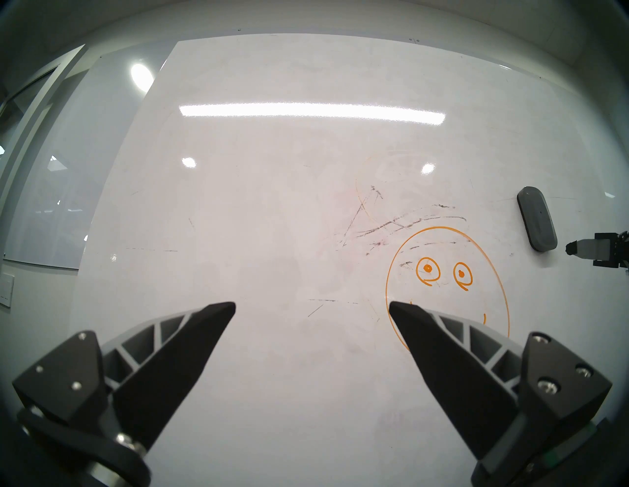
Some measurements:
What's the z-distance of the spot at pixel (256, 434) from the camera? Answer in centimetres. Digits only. 27.8
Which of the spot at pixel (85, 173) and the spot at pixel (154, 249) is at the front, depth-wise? spot at pixel (154, 249)
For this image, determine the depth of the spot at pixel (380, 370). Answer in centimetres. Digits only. 31.1
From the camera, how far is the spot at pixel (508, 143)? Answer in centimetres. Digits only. 45.8
